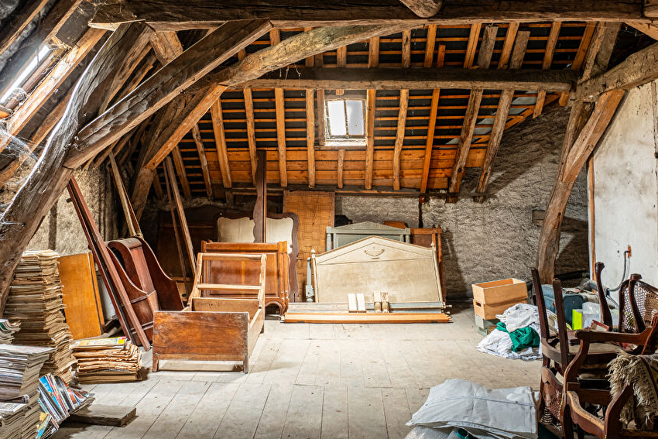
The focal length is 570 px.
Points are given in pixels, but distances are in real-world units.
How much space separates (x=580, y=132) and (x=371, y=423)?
4614 mm

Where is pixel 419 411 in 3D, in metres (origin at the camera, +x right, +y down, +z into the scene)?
(0.57, 1.21, 3.55)

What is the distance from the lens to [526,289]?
707 centimetres

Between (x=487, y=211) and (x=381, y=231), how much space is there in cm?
170

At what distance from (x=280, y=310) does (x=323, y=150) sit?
2.36 m

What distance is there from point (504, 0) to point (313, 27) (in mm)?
1383

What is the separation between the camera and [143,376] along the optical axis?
191 inches

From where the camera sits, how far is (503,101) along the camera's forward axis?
7149 mm

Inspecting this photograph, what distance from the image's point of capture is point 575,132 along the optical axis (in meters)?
6.76

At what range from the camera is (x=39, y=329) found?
438 cm

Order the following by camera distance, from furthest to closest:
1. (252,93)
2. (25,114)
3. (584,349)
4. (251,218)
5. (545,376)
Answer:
(251,218) → (252,93) → (25,114) → (545,376) → (584,349)

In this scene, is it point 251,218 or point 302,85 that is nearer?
point 302,85

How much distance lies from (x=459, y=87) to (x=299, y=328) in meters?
3.46

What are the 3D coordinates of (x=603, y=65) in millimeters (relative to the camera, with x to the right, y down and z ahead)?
(3011, -1686, 6163)

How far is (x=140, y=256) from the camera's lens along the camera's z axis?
6.30 meters

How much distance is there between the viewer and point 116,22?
3.91 meters

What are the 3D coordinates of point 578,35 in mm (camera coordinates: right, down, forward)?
(2807, -2066, 6325)

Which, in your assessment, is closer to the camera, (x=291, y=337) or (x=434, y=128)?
(x=291, y=337)

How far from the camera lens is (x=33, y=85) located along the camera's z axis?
16.8 ft

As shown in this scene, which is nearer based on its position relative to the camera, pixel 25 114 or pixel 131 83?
pixel 25 114

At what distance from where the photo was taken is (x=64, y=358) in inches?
175

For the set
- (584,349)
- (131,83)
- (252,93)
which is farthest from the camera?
(252,93)

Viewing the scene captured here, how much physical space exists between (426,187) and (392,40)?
284 centimetres
